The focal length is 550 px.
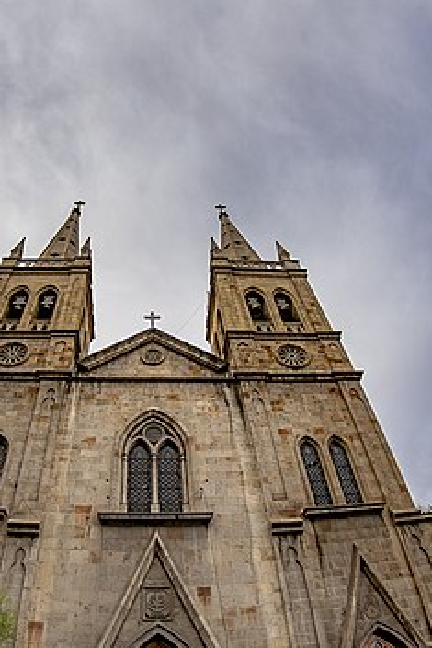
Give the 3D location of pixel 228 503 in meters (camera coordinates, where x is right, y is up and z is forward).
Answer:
(0.41, -6.05, 18.25)

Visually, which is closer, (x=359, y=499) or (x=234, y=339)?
(x=359, y=499)

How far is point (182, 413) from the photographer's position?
21004mm

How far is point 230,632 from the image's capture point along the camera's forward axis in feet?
50.5

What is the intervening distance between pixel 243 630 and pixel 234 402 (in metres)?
8.42

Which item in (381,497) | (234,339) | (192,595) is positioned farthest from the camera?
(234,339)

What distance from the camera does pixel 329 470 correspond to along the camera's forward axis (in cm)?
1972

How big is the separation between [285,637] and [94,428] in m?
9.48

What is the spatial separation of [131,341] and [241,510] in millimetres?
9184

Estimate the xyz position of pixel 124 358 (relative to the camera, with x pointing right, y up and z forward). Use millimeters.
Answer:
(-3970, -1493, 23265)

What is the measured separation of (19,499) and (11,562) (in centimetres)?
206

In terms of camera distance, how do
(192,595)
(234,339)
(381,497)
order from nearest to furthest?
(192,595) → (381,497) → (234,339)

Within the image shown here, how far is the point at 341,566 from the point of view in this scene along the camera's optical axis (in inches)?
671

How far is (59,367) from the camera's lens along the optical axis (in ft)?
71.3

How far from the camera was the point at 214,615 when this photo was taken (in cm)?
1567

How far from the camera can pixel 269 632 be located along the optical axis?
1544 centimetres

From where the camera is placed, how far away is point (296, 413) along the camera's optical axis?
840 inches

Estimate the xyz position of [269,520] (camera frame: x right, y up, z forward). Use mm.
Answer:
(1693, -6341, 17589)

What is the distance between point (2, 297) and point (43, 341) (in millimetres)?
4403

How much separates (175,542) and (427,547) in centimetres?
813

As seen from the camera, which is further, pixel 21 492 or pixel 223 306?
pixel 223 306

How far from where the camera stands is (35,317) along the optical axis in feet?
83.8

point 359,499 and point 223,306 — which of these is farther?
point 223,306
